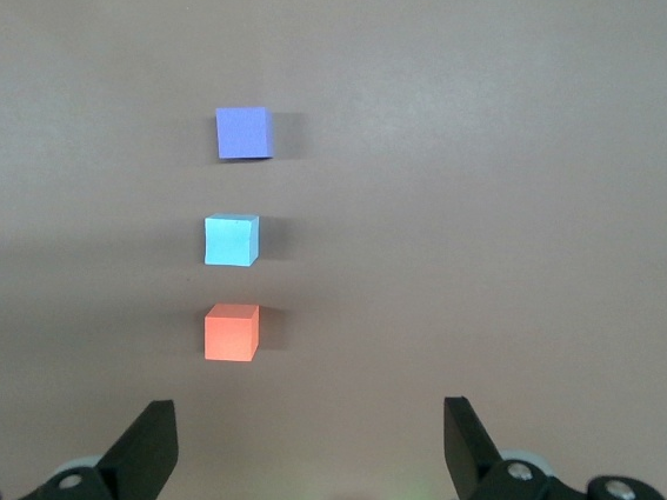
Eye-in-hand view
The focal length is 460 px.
What's the z-distance of the orange block at column 232, row 331 from the camera? Measure in mm. No need to be exact. Spell it out.

six hundred nine millimetres

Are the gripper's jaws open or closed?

The gripper's jaws are open.

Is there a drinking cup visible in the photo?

No, there is no drinking cup visible in the photo.

Quick one: depth of the purple block at column 244, row 133? Measure in mm. No need to be exact. Spell it out.

five hundred fifty-seven millimetres

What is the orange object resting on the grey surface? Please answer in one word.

Block

is pixel column 297, row 266 further away than 300 millimetres from cam

yes

please estimate depth for pixel column 349, row 355
Measure in mm. No need to be exact. Spell it out.

six hundred seventy-seven millimetres

